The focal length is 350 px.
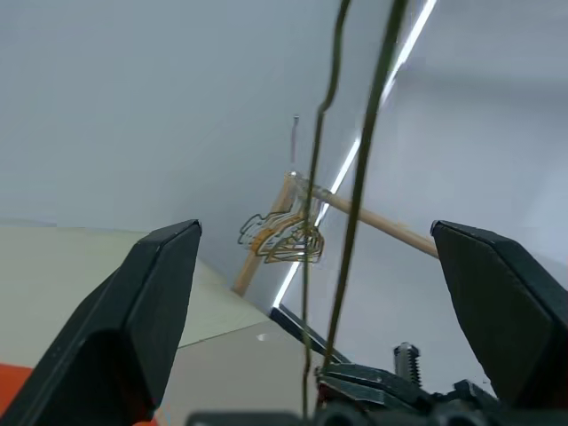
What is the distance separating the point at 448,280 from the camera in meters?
0.098

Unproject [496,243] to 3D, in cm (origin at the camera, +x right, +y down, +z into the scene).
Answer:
(4.8, 0.7, 7.9)

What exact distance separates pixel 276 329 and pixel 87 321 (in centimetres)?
73.2

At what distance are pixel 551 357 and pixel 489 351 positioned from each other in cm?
1.6

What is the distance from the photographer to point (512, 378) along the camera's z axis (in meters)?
0.070

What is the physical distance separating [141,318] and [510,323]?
7.2 cm

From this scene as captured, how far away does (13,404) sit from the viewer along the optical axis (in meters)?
0.052

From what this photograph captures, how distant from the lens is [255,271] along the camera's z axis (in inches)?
34.04

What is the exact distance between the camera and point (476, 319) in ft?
0.274

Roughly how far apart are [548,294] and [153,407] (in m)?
0.080

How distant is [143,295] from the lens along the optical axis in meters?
0.065

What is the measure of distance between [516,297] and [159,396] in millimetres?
75

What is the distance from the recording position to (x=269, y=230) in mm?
758

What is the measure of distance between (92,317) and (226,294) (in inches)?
30.44

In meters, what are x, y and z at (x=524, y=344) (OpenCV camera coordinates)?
(0.046, 0.025, 0.067)

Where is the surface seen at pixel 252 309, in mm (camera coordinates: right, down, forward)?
(-69, 216, 797)

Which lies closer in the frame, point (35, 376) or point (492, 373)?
point (35, 376)

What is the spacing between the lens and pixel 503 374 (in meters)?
0.073

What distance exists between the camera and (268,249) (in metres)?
0.727
